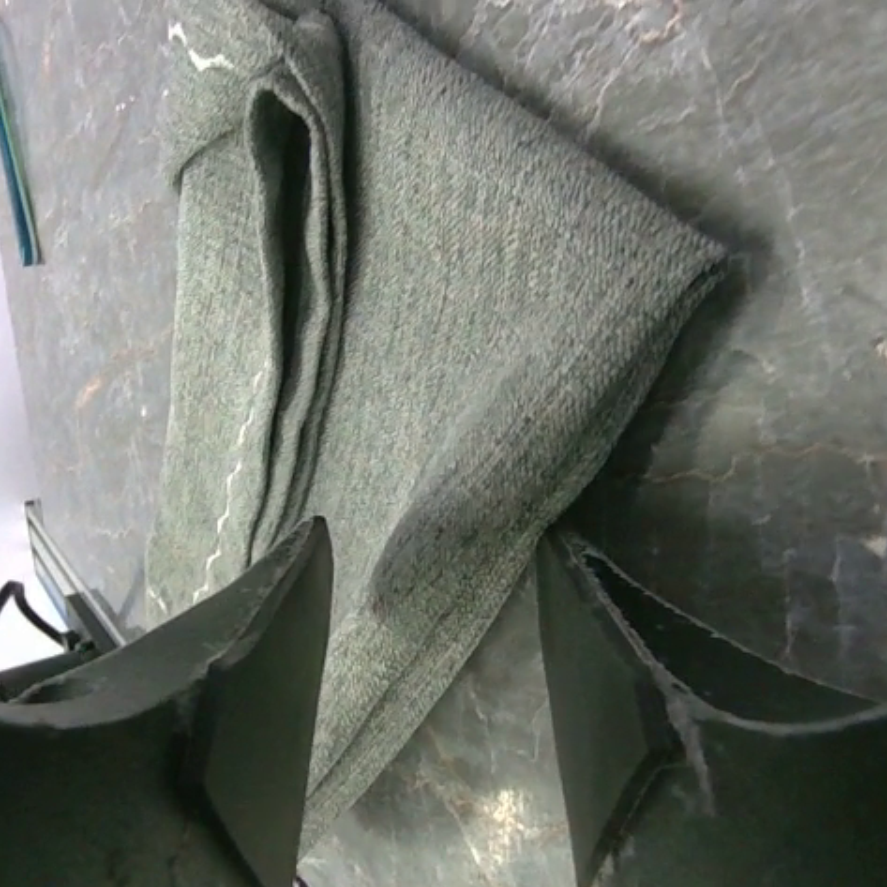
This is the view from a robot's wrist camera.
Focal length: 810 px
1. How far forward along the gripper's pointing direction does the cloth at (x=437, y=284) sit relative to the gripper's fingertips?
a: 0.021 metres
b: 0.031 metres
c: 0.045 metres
c
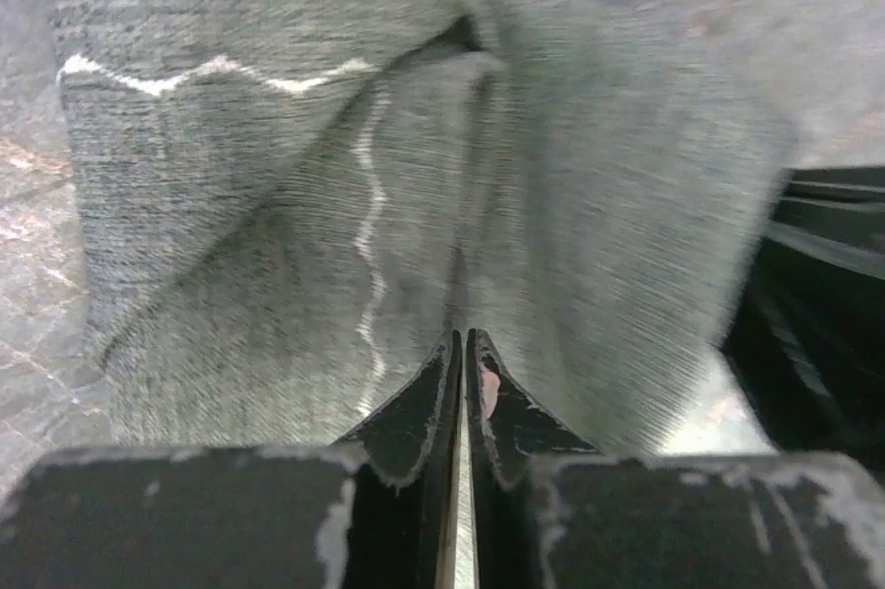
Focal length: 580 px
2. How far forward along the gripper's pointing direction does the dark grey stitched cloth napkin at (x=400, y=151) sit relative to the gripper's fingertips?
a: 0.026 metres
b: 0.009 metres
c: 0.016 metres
a
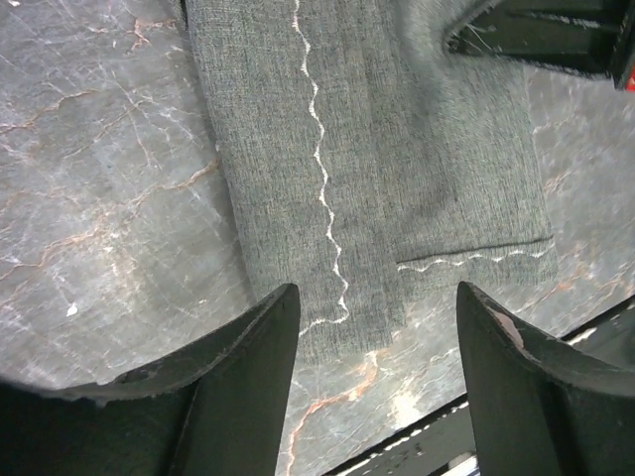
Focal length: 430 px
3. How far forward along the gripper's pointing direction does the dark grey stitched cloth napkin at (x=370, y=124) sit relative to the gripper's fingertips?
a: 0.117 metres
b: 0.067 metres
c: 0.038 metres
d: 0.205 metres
a
